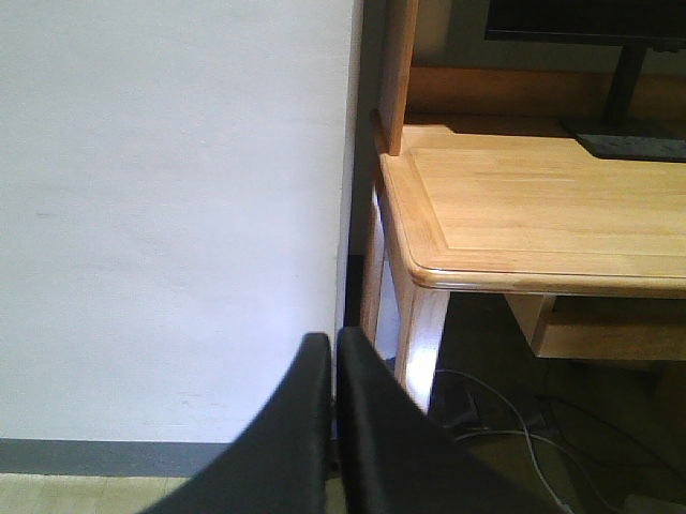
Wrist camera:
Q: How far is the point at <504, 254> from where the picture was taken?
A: It's about 21.5 in away.
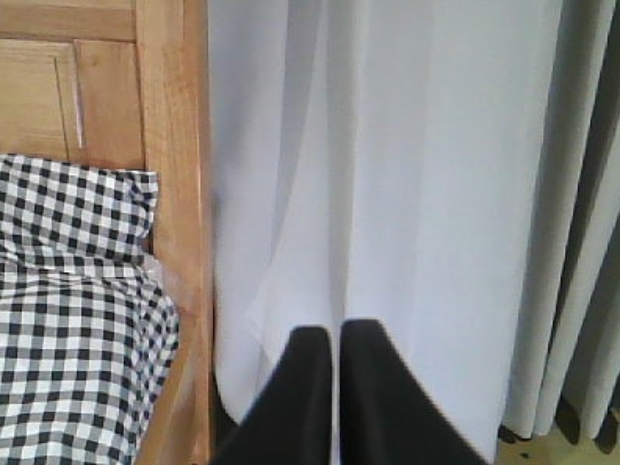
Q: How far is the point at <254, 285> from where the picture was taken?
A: It's about 40.2 in away.
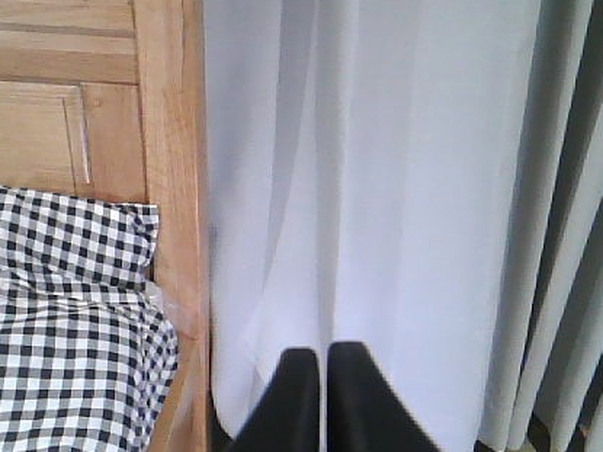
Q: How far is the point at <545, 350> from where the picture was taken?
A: It's about 47.0 in away.
